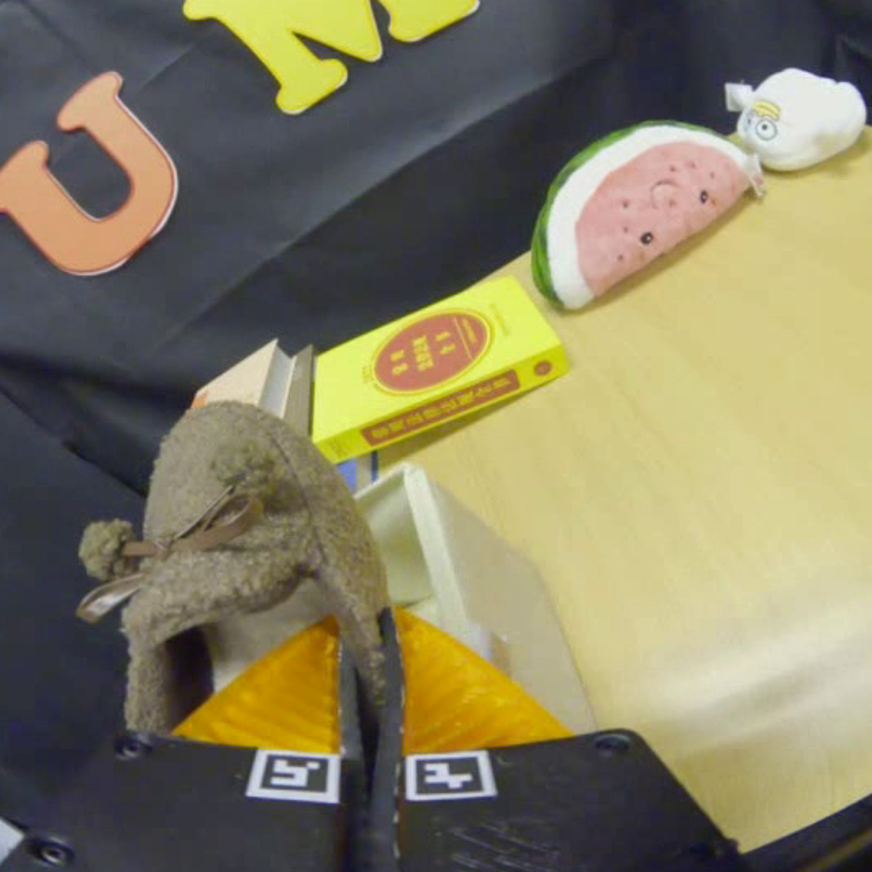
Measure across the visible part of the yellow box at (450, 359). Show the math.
Actual size ~ 27.5 cm
Opposite edges: (313, 418), (545, 320)
Size in pixels = sqrt((545 - 313)**2 + (418 - 320)**2) = 252 px
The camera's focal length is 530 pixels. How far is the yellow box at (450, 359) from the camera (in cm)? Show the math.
Distance = focal length * actual size / size in pixels = 530 * 27.5 / 252 = 57.8 cm
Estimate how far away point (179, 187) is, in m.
0.719
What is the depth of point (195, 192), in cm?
72.7
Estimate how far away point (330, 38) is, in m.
0.612
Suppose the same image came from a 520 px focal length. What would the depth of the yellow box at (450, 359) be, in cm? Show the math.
Distance = focal length * actual size / size in pixels = 520 * 27.5 / 252 = 56.7 cm
